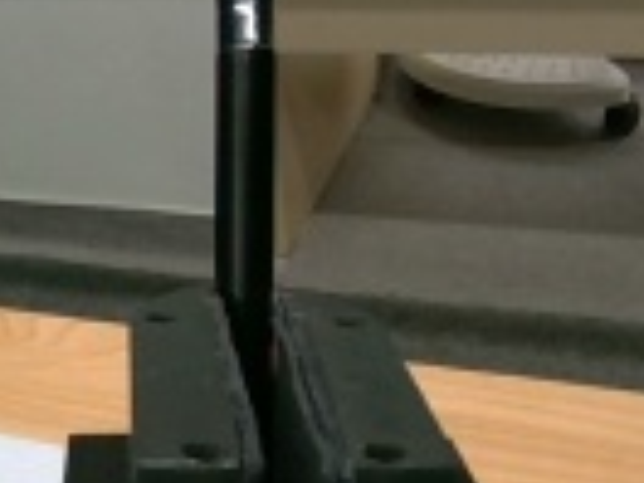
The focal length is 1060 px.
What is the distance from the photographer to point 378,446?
0.077m

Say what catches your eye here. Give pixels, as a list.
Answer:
- slim black stick [241,26]

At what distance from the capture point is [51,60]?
149.7cm

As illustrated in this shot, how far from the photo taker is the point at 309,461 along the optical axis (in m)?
0.083

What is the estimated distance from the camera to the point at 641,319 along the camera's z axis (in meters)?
1.446

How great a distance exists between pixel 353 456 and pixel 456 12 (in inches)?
52.45

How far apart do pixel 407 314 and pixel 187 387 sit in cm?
140.4

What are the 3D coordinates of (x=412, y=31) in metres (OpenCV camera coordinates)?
(0.107, -0.262, 1.393)

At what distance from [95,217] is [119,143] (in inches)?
5.87

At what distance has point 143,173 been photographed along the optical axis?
5.116 ft

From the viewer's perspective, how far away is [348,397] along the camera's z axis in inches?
3.34

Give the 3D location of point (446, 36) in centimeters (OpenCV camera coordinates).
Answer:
(14.8, -25.4, 138.6)

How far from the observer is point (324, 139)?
175.3 centimetres

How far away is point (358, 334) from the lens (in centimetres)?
9.8

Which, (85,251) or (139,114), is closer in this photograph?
(139,114)

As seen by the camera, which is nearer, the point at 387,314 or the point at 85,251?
the point at 387,314

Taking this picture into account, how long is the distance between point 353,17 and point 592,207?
0.521 m
